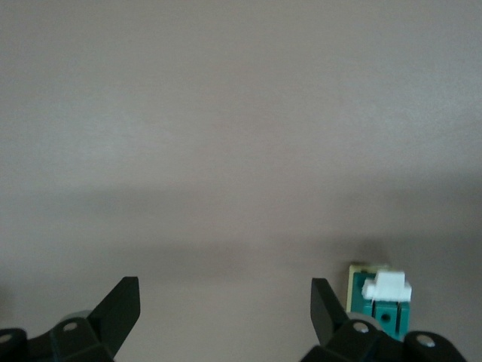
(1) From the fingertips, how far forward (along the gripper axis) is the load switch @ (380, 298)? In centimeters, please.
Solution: 9.0
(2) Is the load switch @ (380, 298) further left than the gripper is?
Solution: No.
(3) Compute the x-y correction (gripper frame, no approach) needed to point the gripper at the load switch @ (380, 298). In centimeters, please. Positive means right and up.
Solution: 13.2, -4.7
